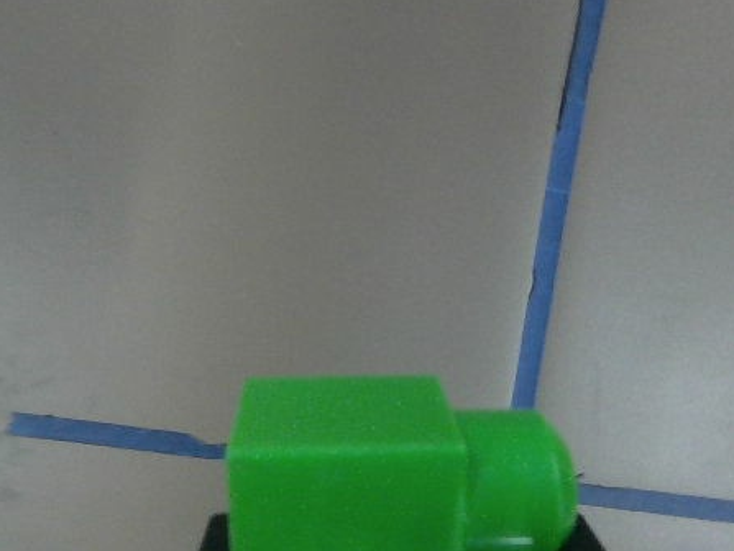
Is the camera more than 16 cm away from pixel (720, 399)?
yes

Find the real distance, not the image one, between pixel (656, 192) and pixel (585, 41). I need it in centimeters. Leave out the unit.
6.6

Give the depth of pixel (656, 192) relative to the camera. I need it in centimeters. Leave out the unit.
30.7

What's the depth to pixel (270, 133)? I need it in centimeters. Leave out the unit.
29.3

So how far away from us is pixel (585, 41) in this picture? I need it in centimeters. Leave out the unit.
29.5

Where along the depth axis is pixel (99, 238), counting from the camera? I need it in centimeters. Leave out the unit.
29.5

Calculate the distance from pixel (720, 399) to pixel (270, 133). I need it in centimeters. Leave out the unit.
21.7

